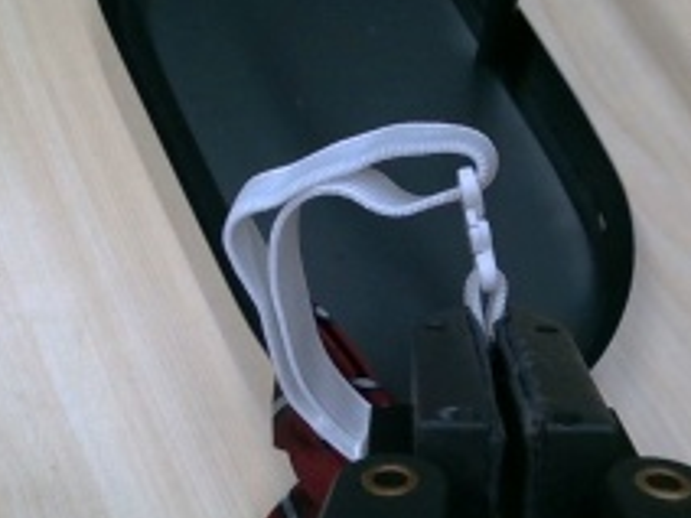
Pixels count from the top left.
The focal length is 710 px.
camera to the spot at pixel (545, 399) distance pls
In centimeters, please.
=> 8 cm.
How much distance lies between the spot at pixel (545, 399) and the spot at pixel (431, 245), point to point (centimeters)?
=> 22 cm.
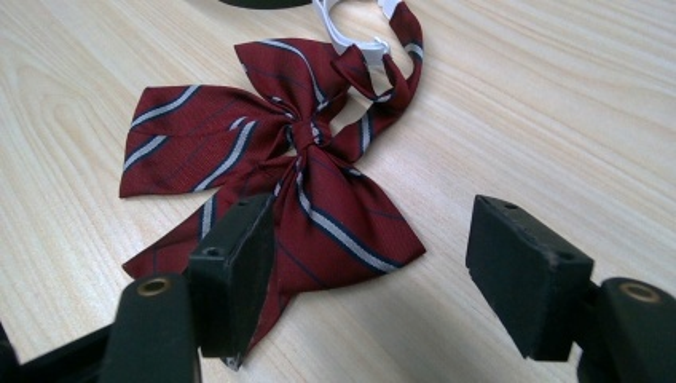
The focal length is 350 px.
camera to the spot at pixel (399, 225) distance pls
In centimeters, please.
=> 14 cm.
How much distance lies between the spot at pixel (399, 225) and the spot at pixel (56, 112), point to point (centimeters)?
=> 20 cm.
